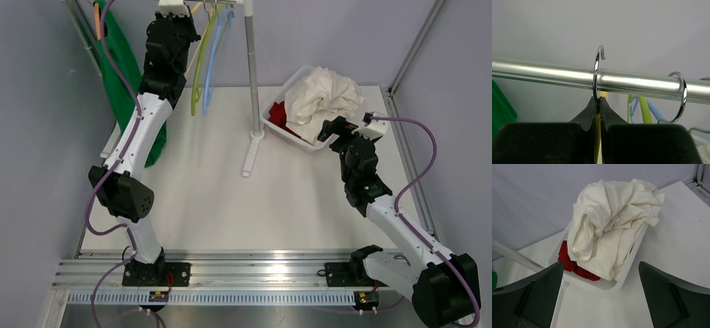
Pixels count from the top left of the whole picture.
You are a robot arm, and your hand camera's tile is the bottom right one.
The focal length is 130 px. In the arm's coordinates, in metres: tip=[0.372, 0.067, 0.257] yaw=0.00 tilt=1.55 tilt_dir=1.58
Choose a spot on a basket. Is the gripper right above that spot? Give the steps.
Basket: at (620, 284)
Spot straight below the gripper: (641, 312)
Gap right in the image ≈ -0.019 m
Gap up in the image ≈ 0.035 m
Image right, in the arm's axes = (cos(yaw), sin(yaw)) = (cos(0.00), sin(0.00)) = (1.000, 0.000)
Image up, in the arm's axes = (-sin(yaw), cos(yaw)) = (0.000, 1.000)
Move = gap right × image right + gap up × image up = -0.019 × (1.000, 0.000) + 0.035 × (0.000, 1.000) = (-0.019, 0.035) m
Target = tip + move = (0.372, 0.067) + (-0.019, 0.035) = (0.353, 0.102) m
Distance to move = √((-0.019)² + 0.035²) = 0.040 m
Lined up (within 0.02 m)? 0.040 ≥ 0.02, so no
